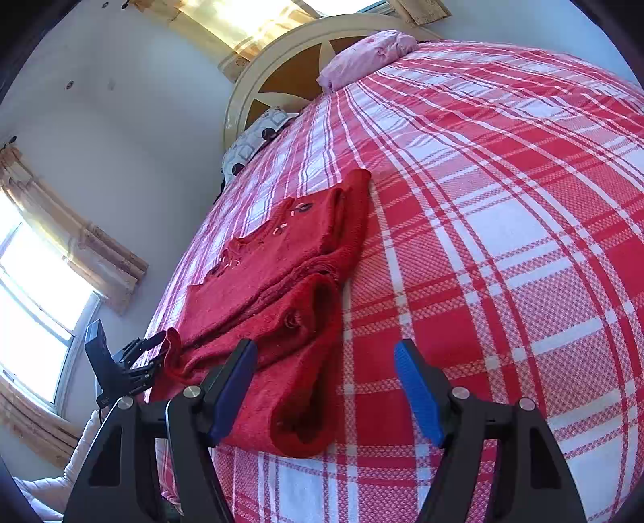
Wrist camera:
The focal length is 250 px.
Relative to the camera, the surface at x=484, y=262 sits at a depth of 4.8 in.
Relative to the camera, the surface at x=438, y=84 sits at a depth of 13.5 in.
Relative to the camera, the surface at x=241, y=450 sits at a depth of 6.6 in.
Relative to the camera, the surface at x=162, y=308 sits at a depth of 28.3 in.
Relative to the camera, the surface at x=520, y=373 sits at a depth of 3.1 in.
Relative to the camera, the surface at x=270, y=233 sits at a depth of 14.9 in.
